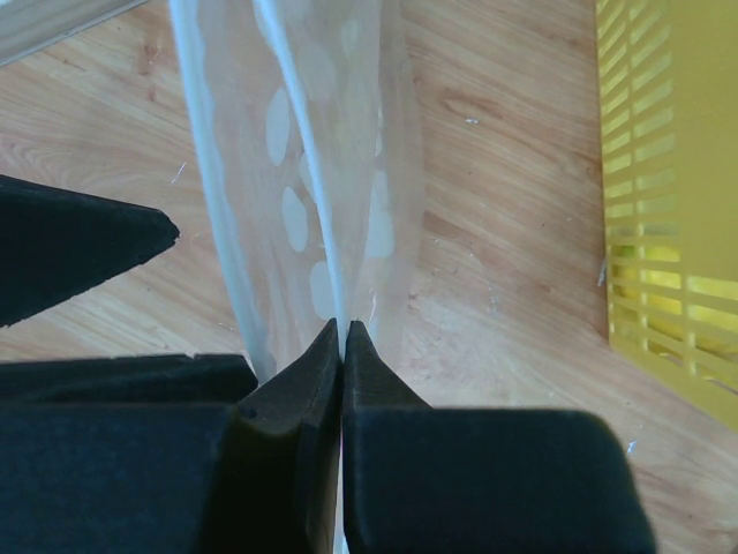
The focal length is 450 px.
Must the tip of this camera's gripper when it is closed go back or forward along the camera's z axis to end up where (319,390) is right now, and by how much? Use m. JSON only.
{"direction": "back", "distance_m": 0.061}

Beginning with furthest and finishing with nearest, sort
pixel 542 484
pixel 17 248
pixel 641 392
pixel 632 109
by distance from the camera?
pixel 641 392 > pixel 632 109 > pixel 17 248 > pixel 542 484

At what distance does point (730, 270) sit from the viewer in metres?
0.20

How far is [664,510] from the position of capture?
0.35 metres

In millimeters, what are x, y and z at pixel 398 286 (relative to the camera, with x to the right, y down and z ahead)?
(26, 10, 351)

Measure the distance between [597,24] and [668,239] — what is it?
0.610 ft

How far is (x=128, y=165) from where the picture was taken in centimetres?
36.2

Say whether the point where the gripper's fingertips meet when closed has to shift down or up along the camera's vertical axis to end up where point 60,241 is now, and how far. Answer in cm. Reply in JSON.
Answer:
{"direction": "up", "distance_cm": 3.0}

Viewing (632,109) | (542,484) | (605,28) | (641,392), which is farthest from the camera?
(641,392)

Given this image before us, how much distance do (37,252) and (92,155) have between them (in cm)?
26.9

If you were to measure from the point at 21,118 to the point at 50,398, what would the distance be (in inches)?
15.48

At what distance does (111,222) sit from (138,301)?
24.2cm

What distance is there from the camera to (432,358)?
358mm

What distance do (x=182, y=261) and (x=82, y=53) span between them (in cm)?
18.9

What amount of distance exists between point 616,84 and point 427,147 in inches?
5.40

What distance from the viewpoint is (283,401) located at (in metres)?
0.08

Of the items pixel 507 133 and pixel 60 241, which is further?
pixel 507 133

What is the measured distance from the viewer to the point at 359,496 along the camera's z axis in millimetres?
30

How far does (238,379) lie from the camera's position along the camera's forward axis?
0.11m

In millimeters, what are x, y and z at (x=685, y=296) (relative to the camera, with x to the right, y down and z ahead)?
(172, 12, 238)

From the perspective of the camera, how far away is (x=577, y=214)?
13.87 inches

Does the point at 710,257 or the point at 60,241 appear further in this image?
the point at 710,257

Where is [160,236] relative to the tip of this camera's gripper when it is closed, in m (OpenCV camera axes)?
(-0.067, -0.033, 0.011)

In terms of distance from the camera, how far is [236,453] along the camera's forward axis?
0.04 meters

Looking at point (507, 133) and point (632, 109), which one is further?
point (507, 133)

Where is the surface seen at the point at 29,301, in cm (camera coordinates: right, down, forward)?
(-11.1, 0.9, 14.6)

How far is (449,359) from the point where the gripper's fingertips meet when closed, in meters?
0.23
